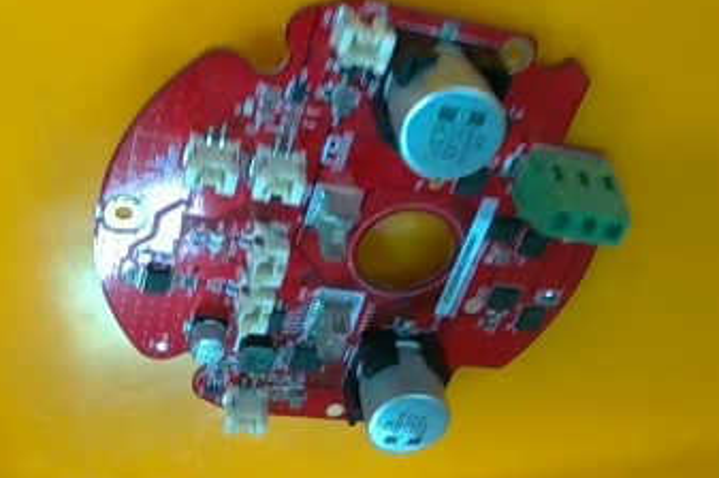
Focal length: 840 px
I need the width of the green connector at 549,190. about 0.019 meters
What distance is the circuit board from the camera at? about 0.143 meters
What's the camera depth reading for the green connector at 549,190? about 0.139 meters
